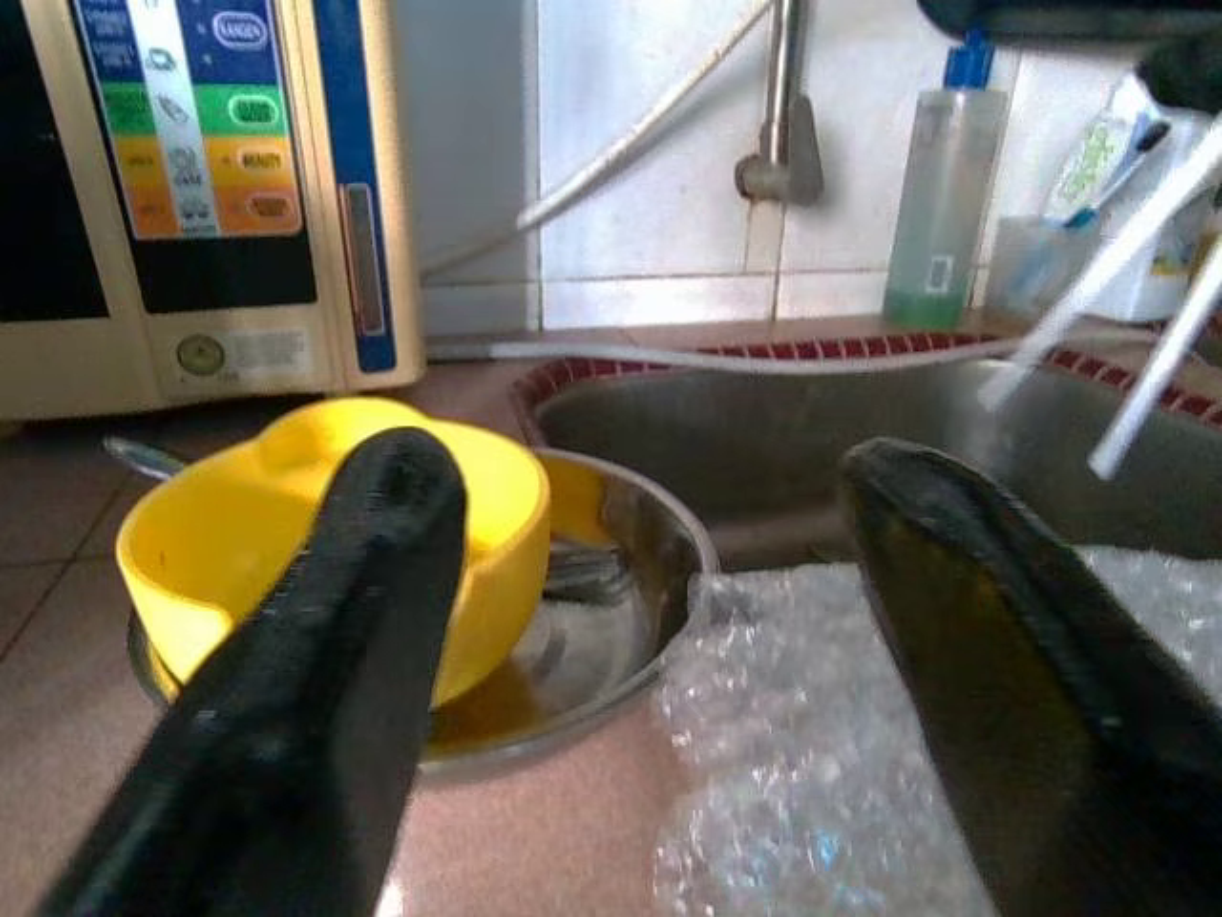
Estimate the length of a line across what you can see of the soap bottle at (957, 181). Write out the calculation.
True size ≈ 6.3 cm
Opposite edges: (906, 172), (990, 188)
Apparent size = √((990 - 906)² + (188 - 172)²) = 86 px
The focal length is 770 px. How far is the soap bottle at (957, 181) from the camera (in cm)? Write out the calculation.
Depth = focal length × true size / apparent size = 770 × 6.3 / 86 = 56.4 cm
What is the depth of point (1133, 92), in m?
0.577
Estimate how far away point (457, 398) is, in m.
0.428
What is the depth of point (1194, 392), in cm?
48.8
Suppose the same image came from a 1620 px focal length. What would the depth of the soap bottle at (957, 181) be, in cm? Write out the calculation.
Depth = focal length × true size / apparent size = 1620 × 6.3 / 86 = 118.7 cm
